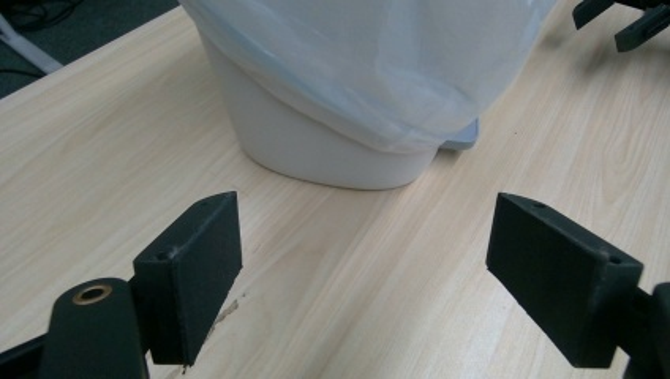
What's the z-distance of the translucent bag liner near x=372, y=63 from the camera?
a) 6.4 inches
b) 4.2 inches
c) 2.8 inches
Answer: a
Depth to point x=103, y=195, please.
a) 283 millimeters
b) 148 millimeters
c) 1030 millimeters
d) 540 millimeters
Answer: a
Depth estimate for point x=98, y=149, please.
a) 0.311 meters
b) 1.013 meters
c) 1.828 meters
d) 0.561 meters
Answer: a
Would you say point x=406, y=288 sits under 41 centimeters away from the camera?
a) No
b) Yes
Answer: b
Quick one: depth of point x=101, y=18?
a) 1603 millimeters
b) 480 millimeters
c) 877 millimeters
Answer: a
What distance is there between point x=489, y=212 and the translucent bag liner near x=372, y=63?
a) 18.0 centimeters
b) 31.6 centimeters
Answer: a
